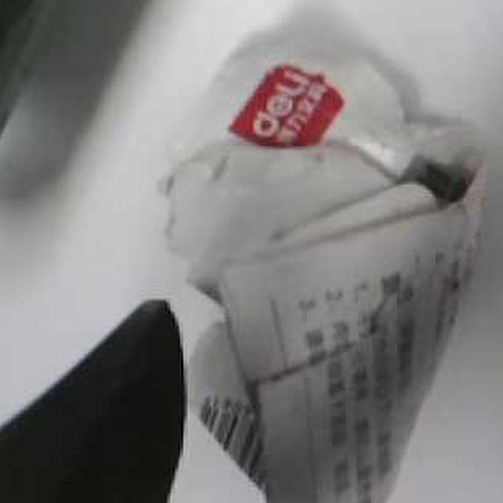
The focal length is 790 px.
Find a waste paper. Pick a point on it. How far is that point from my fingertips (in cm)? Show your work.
Where the fingertips would meet: at (354, 359), depth ≈ 12.1 cm
Waste paper: at (327, 304), depth ≈ 10.9 cm
Ahead = object depth − fingertip depth = 10.9 − 12.1 = -1.2 cm
Right of the fingertips ≈ -0.4 cm
Down from the fingertips ≈ -1.0 cm
Distance = √(ahead² + right² + down²) = √((-1.2)² + (-0.4)² + (-1.0)²) = 1.6 cm
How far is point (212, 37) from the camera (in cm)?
12.6
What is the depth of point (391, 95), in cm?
12.2
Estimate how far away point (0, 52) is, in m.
0.090
